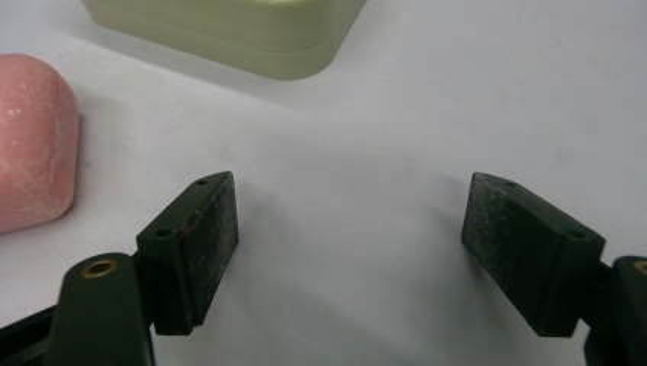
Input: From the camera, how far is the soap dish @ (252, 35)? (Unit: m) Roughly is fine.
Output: Maybe 0.12 m.
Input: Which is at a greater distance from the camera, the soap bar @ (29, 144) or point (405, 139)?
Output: Point (405, 139) is the more distant one.
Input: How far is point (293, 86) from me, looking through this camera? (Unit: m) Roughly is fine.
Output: I'd estimate 0.13 m.
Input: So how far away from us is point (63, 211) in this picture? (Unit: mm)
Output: Roughly 101 mm from the viewpoint.
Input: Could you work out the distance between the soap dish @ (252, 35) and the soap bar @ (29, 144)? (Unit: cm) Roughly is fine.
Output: That's roughly 8 cm.
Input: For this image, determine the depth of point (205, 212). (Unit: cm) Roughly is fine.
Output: It's roughly 7 cm from the lens.
